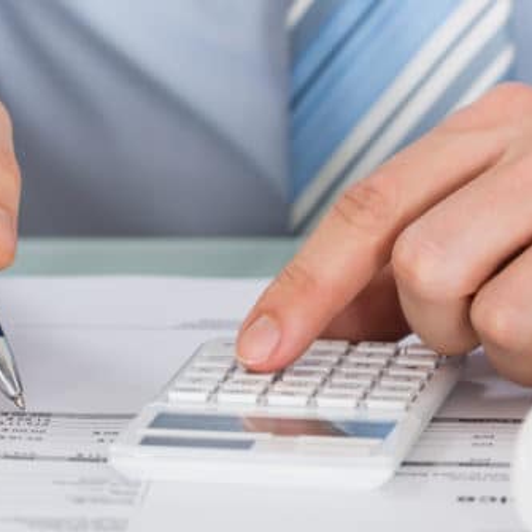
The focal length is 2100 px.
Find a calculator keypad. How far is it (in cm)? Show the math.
Pixel: (310, 378)
Edges: (170, 385), (440, 366)
Size in pixels = sqrt((440 - 170)^2 + (385 - 366)^2) = 271 px
Actual size ≈ 7.3 cm
Depth = focal length * actual size / size in pixels = 2100 * 7.3 / 271 = 56.6 cm
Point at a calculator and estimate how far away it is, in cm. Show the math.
Pixel: (288, 418)
Edges: (110, 447), (450, 393)
Size in pixels = sqrt((450 - 110)^2 + (447 - 393)^2) = 344 px
Actual size ≈ 8.9 cm
Depth = focal length * actual size / size in pixels = 2100 * 8.9 / 344 = 54.3 cm
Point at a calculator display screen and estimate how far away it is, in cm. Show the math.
Pixel: (273, 426)
Edges: (153, 420), (391, 429)
Size in pixels = sqrt((391 - 153)^2 + (429 - 420)^2) = 238 px
Actual size ≈ 6.1 cm
Depth = focal length * actual size / size in pixels = 2100 * 6.1 / 238 = 53.8 cm
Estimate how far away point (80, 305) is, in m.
0.668
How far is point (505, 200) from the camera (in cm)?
56.1
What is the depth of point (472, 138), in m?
0.594
